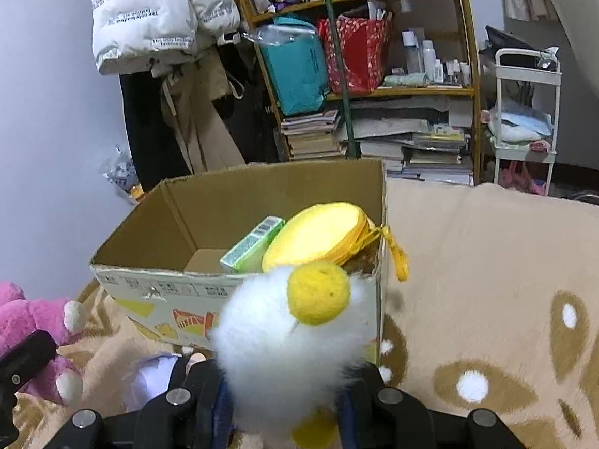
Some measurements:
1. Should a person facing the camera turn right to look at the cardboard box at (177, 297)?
yes
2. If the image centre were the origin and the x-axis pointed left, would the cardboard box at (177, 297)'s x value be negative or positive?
positive
